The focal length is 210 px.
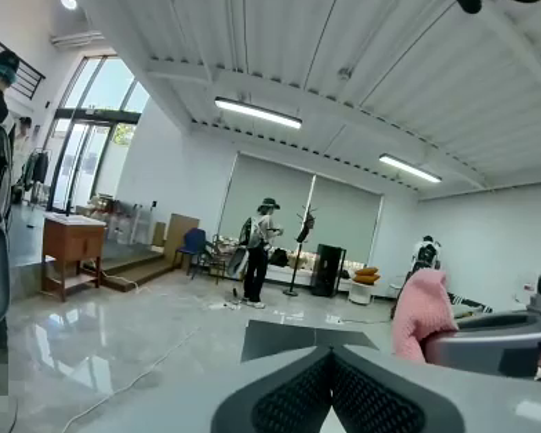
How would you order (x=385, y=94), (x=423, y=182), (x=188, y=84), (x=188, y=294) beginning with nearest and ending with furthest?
(x=385, y=94)
(x=188, y=294)
(x=188, y=84)
(x=423, y=182)

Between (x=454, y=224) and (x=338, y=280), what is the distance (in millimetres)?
2714

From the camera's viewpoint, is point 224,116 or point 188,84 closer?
point 188,84

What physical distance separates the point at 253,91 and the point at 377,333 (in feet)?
11.693

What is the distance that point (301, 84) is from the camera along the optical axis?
2.434 metres

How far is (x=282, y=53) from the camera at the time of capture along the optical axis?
2.009 meters

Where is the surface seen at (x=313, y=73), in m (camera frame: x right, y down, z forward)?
(0.411, -1.661, 2.173)

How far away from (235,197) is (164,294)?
8.008ft

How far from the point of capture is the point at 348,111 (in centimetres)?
251.3

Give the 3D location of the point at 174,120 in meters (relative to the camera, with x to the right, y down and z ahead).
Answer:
(-1.887, -1.832, 3.933)

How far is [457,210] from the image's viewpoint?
3.117m

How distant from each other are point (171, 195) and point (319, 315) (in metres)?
3.653

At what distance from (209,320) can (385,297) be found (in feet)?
13.293

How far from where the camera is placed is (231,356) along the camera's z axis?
1.546 metres

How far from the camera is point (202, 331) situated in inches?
73.84

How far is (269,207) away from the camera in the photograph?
3.079 m

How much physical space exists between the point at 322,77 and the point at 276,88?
23.86 inches

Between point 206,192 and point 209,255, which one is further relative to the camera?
point 206,192

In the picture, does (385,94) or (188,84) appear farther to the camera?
(188,84)

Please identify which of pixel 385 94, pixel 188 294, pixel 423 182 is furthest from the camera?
pixel 423 182

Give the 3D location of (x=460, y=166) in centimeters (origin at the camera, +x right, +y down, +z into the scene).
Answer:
(294.8, -93.5, 244.2)

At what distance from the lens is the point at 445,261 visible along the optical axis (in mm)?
3096

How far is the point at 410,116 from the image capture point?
85.23 inches
